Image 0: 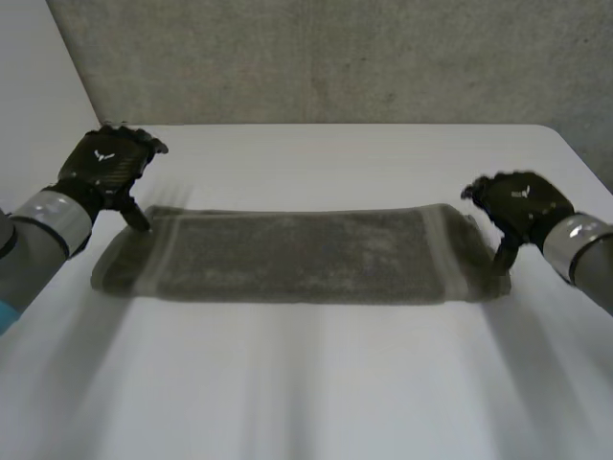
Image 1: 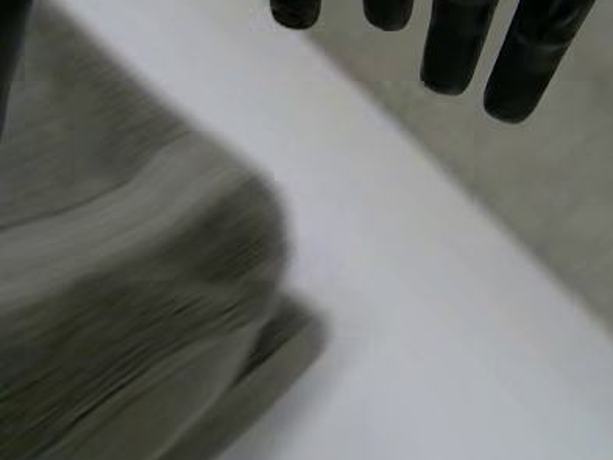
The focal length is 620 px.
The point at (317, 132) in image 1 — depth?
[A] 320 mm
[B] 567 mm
B
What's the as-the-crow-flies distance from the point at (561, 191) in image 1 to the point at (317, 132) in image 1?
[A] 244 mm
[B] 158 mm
A
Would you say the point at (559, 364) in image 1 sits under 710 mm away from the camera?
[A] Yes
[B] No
A
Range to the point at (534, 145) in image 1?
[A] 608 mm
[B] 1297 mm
A
